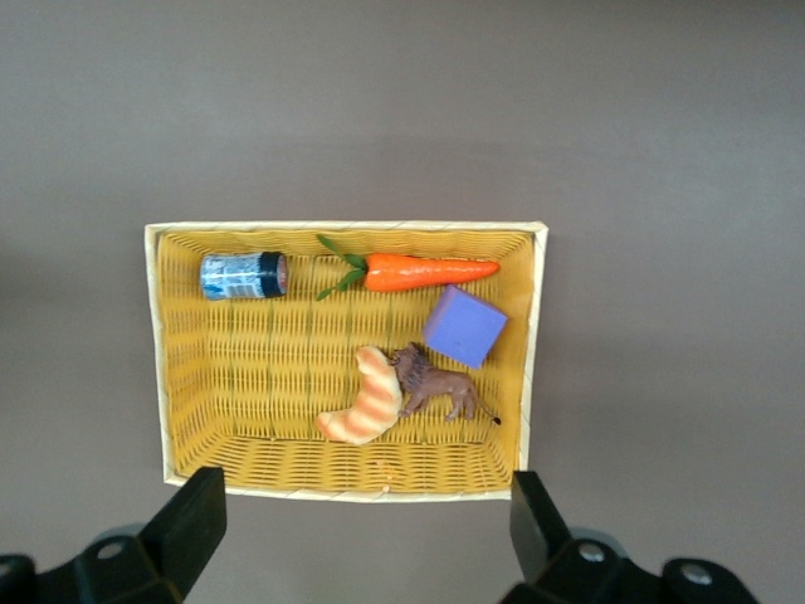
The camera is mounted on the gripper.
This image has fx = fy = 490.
**Looking at the yellow basket, how wide is it in inches?**
15.0 inches

**Please tell me the depth of the yellow basket as seen from the camera. Measure in inches.**
21.8 inches

